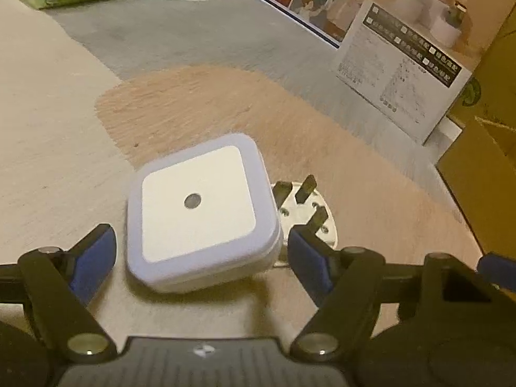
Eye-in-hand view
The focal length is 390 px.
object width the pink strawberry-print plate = not visible
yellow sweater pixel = not visible
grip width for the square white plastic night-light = 66 mm
